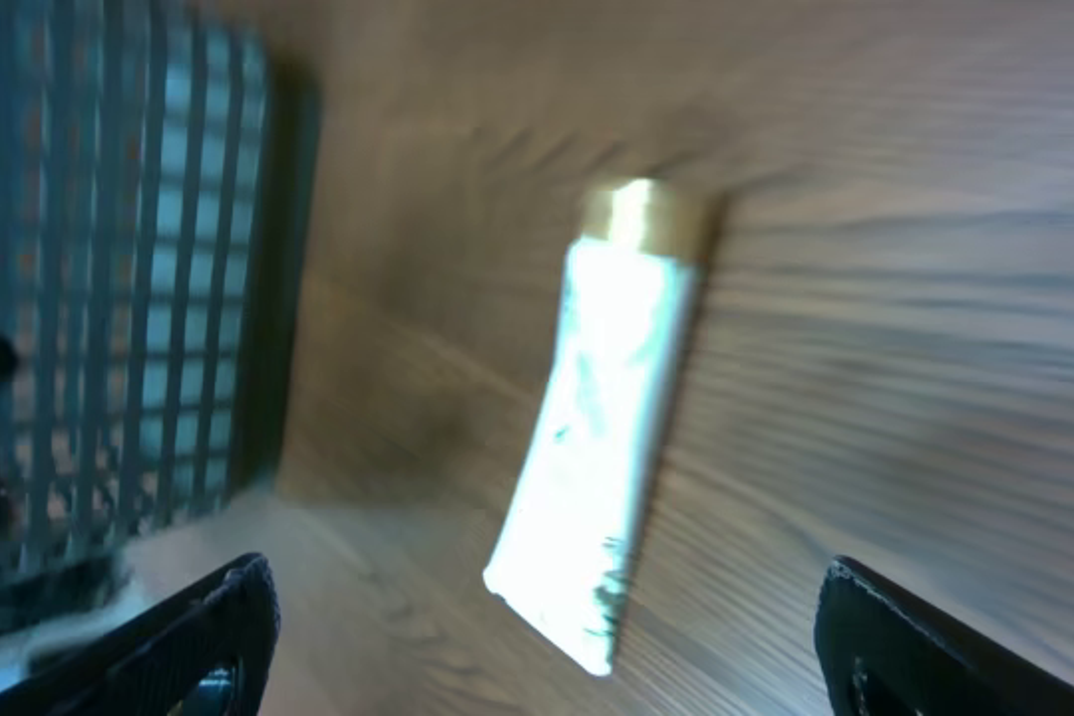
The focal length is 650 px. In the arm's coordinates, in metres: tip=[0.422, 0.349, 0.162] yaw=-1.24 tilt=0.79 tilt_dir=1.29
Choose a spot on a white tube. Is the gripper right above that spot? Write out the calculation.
White tube: at (559, 567)
Spot straight below the gripper: (851, 455)
Gap right in the image ≈ -0.112 m
Gap up in the image ≈ -0.058 m
Image right, in the arm's axes = (cos(yaw), sin(yaw)) = (cos(-1.24), sin(-1.24)) = (0.325, -0.946)
Image up, in the arm's axes = (-sin(yaw), cos(yaw)) = (0.946, 0.325)
Move = gap right * image right + gap up * image up = -0.112 * (0.325, -0.946) + (-0.058) * (0.946, 0.325) = (-0.091, 0.087) m
Target = tip + move = (0.422, 0.349) + (-0.091, 0.087) = (0.331, 0.436) m
Length of the move = sqrt((-0.091)^2 + 0.087^2) = 0.126 m
Lined up (within 0.02 m)? 0.126 >= 0.02, so no
